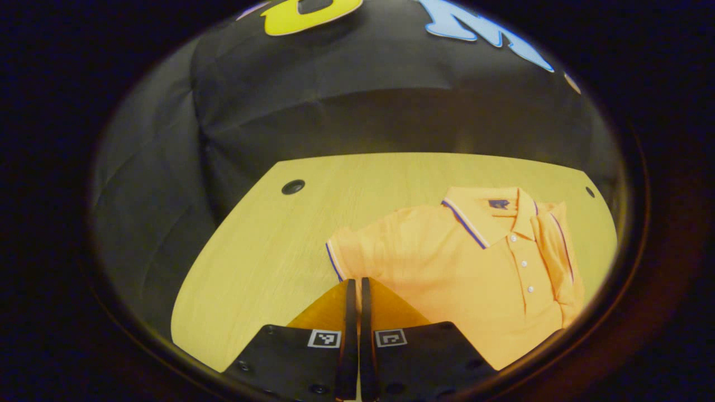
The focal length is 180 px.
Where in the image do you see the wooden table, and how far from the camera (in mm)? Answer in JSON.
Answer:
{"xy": [268, 245], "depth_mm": 230}

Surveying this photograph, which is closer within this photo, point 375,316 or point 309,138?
point 375,316

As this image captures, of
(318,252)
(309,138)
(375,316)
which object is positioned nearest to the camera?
(375,316)

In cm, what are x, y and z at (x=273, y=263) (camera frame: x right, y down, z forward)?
(-11.3, 8.8, 20.5)

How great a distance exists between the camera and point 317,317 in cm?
7.6

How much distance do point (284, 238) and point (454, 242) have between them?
0.730 ft

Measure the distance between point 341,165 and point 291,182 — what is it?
11.8cm

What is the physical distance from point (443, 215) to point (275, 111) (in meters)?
0.48

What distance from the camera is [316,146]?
0.44 metres

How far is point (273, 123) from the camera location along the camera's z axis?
0.41m

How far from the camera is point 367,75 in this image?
27.2 cm

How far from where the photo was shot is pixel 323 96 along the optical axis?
330 millimetres

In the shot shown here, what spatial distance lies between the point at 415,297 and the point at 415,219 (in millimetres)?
97

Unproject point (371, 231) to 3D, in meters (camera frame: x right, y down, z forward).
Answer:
(0.013, 0.032, 0.190)

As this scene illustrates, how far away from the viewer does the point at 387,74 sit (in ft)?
0.86

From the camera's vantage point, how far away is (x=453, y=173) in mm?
306

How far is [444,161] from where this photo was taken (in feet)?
1.13
